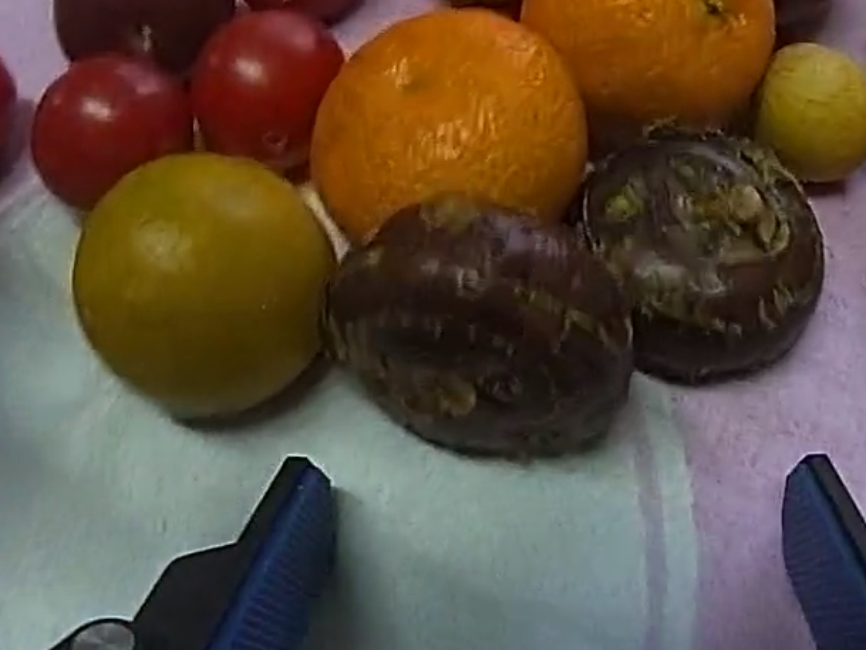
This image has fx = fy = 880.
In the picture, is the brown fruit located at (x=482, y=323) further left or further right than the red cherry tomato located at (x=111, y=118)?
right

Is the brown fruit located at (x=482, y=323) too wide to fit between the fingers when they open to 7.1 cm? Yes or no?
no

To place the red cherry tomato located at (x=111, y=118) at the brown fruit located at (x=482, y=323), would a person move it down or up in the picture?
down

